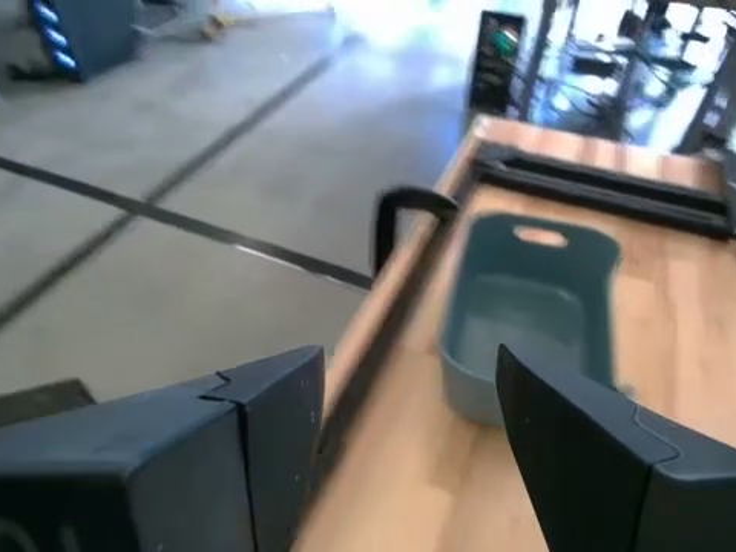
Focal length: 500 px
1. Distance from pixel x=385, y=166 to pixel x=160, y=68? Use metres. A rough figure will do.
1.8 meters
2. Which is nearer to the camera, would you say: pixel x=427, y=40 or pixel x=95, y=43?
pixel x=95, y=43
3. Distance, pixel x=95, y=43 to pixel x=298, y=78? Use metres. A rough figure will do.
1.2 meters
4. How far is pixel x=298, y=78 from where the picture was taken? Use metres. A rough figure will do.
3.0 meters
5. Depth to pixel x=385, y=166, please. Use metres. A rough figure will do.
2.3 meters
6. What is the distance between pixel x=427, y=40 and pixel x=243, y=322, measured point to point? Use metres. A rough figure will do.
2.6 meters
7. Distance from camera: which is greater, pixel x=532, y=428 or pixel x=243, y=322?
pixel x=243, y=322
